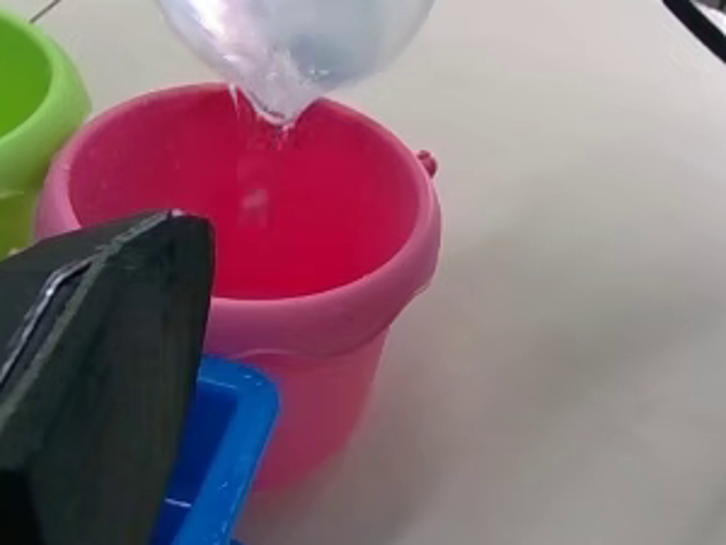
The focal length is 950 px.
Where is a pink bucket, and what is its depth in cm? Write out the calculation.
Position in the image: (323, 211)
Edge pixels: (149, 96), (378, 362)
Span in pixels = sqrt((378 - 149)^2 + (362 - 96)^2) = 351 px
True span ≈ 10.4 cm
Distance from the camera = focal length * true span / span in pixels = 950 * 10.4 / 351 = 28.1 cm
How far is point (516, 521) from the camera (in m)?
0.302
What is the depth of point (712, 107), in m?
0.556
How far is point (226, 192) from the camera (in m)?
0.305
